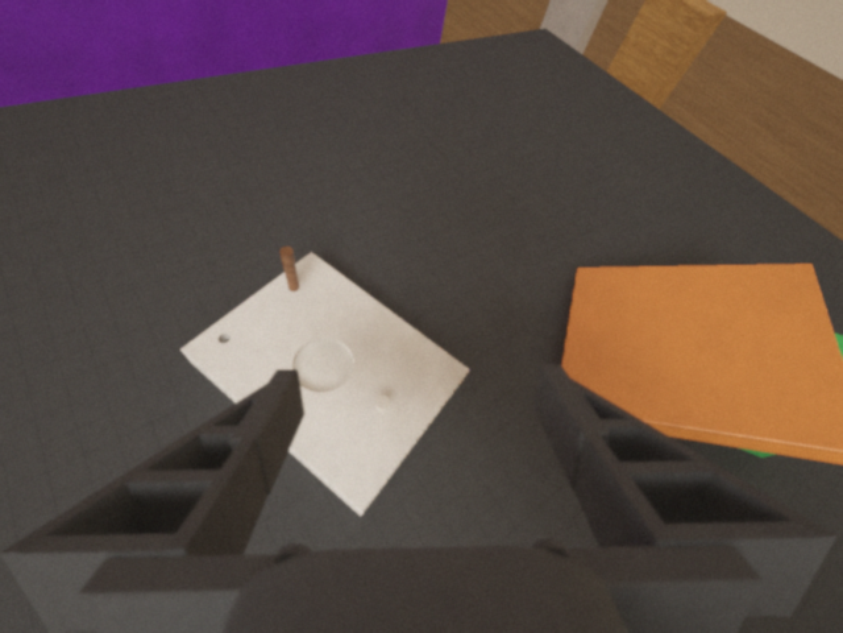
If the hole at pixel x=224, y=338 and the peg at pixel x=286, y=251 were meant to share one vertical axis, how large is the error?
About 4.4 centimeters.

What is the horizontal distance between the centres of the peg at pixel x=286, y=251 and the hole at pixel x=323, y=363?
About 4.9 centimeters.

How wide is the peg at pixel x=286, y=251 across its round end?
About 0.6 centimeters.

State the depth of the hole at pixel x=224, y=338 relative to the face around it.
About 0.6 centimeters.

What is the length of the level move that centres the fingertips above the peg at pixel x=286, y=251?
About 10.1 centimeters.

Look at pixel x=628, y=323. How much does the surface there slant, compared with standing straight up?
About 58 deg.

